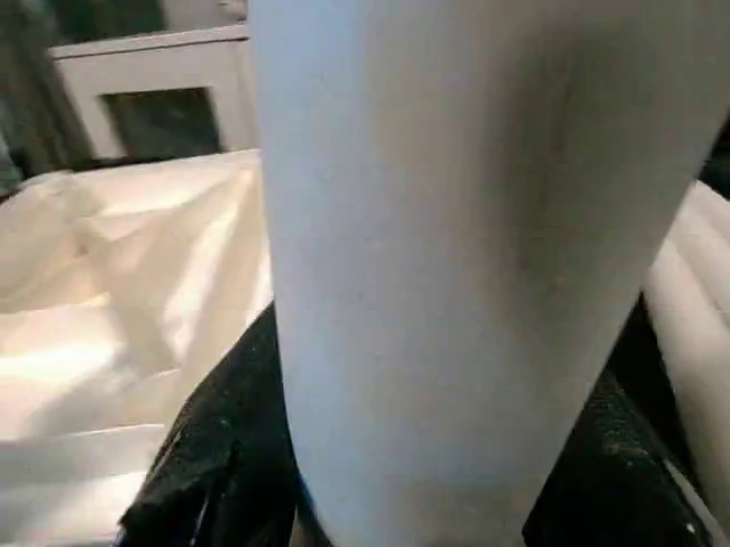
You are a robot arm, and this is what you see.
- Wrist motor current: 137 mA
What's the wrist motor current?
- 137 mA
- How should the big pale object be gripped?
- Grip it evenly from both sides, with gentle pressure until it's steady.
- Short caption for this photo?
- Pale rounded object up close
- depth check: the point @ (457,262) vs the point at (46,487), which is farther
Reply in plain English.
- The more distant is the point at (46,487).
- How far is the point at (504,341) from me, looking through this camera? Reply in plain English.
- That's 5.2 cm.
- Depth-wise, the point at (48,489) or the point at (333,521): which comes first? Reply in plain English.
- The point at (333,521), I think.
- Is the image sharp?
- No, it's rather blurry
